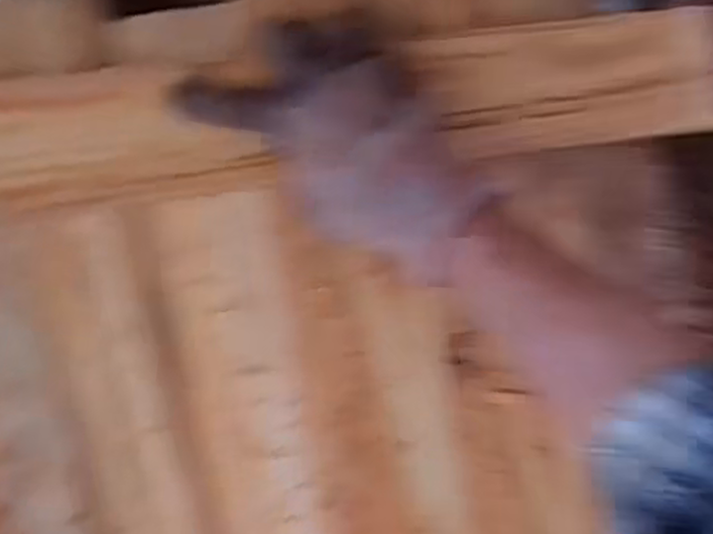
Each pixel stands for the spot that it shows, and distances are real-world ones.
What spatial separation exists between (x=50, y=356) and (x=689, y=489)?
0.318 meters

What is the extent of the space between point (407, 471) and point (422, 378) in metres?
0.054

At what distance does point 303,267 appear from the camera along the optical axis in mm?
436

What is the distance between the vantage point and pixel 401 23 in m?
0.464

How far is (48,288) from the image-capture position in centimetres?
41.0

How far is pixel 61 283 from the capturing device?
41.1cm

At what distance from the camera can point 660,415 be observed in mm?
271

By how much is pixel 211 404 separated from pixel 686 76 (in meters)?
0.340

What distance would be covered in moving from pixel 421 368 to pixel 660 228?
61.3 cm

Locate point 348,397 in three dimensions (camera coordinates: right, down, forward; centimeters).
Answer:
(-0.6, 7.5, 44.0)

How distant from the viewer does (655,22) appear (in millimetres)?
459

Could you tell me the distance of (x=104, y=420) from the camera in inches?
16.48

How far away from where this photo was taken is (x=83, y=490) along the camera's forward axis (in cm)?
41.6

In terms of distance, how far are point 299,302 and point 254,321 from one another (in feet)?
0.092

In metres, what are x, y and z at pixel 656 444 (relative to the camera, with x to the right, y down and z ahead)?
(0.102, 0.061, 0.268)

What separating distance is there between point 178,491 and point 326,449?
0.087m

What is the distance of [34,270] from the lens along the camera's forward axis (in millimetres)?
407

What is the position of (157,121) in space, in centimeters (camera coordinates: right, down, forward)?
(-10.8, -7.8, 40.6)
